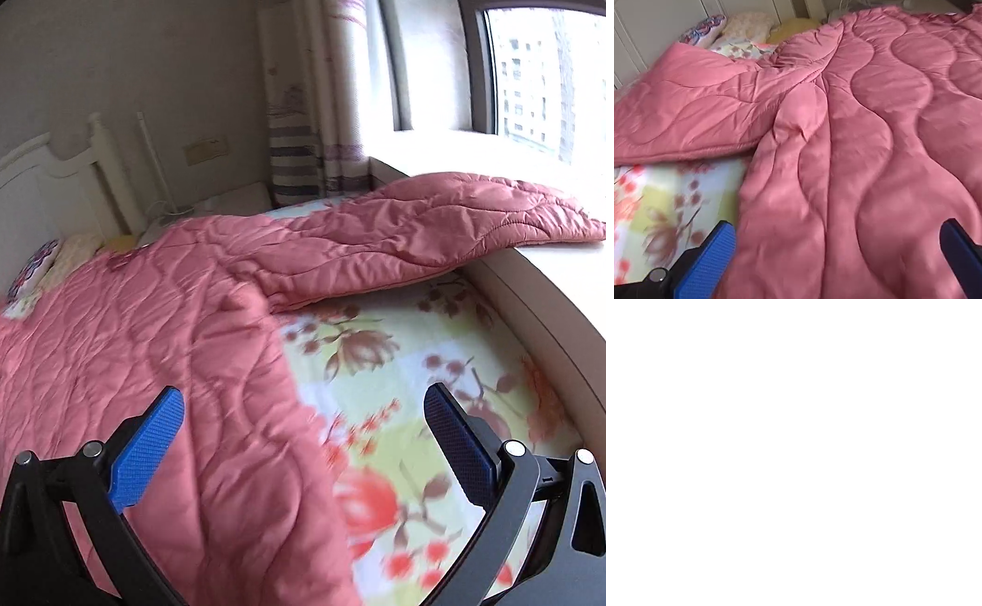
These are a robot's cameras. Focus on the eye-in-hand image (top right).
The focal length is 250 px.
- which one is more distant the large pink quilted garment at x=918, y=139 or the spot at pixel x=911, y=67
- The spot at pixel x=911, y=67 is the more distant one.
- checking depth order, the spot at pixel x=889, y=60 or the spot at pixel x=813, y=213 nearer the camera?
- The spot at pixel x=813, y=213 is closer.
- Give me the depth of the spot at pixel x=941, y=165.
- Roughly 13.3 cm from the viewpoint.
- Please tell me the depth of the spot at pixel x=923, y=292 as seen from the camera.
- It's about 9.3 cm away.
